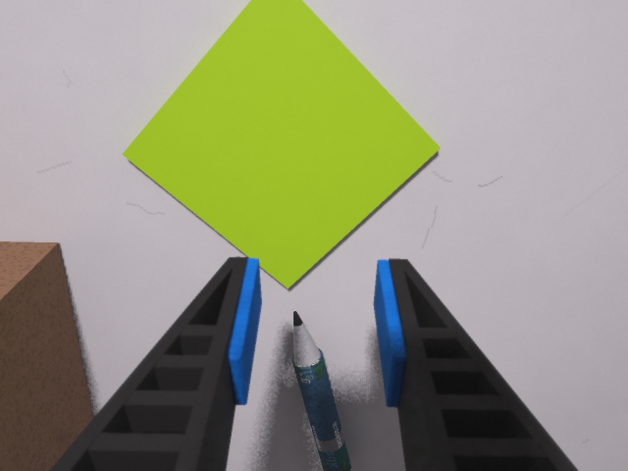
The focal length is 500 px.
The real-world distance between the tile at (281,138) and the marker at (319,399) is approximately 10.0cm.
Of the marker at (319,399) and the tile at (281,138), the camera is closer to the tile.
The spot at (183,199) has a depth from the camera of 16.3cm.
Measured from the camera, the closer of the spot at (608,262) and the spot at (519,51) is the spot at (519,51).
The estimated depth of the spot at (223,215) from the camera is 16.6cm.
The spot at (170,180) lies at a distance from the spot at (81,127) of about 3.1cm.
